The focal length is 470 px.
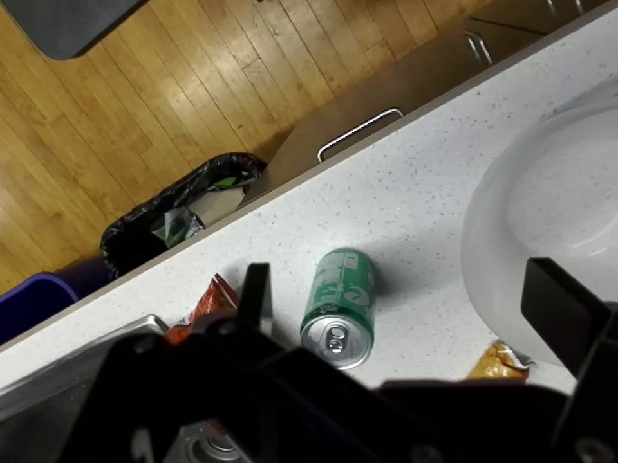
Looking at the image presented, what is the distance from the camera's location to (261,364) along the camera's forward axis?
0.095 metres

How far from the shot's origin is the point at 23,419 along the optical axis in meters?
0.562

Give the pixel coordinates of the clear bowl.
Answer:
(595, 211)

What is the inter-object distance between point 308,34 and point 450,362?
882 mm

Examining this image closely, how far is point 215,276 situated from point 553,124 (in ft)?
1.033

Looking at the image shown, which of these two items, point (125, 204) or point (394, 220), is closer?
point (394, 220)

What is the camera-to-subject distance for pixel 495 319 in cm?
37.4

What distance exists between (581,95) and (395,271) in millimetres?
199

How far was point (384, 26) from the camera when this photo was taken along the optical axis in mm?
1076

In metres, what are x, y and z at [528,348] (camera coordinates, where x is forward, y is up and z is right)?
(0.370, -0.092, 0.172)

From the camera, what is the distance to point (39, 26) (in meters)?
0.387

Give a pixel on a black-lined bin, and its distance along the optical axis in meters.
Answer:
(176, 193), 1.034 meters

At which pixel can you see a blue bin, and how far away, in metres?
(22, 316), 1.317 metres

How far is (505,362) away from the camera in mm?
439

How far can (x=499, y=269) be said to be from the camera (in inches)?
15.26

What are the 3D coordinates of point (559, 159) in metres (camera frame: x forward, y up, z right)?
(0.360, 0.055, 0.191)

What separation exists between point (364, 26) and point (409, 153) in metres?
0.810

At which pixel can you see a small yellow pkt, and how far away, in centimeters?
(495,365), 44.3 centimeters

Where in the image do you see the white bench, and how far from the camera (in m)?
(408, 186), 0.393 m

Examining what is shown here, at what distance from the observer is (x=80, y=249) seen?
4.665 feet

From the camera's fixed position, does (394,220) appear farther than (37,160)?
No

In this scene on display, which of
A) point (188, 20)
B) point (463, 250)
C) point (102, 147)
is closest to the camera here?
point (463, 250)

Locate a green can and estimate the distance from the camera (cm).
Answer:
[341,292], 37.7 cm
